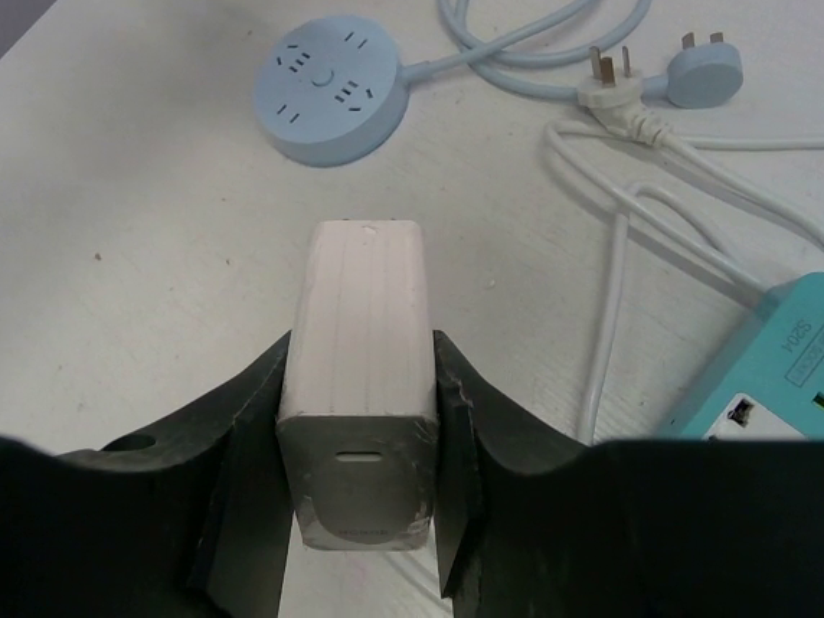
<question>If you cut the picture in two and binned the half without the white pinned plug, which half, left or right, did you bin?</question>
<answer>left</answer>
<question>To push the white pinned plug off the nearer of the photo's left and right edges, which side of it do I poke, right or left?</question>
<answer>left</answer>
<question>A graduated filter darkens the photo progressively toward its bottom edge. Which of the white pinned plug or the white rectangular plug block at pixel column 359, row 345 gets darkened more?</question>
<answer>the white rectangular plug block</answer>
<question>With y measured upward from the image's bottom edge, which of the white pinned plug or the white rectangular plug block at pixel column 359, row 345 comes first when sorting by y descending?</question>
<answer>the white pinned plug</answer>
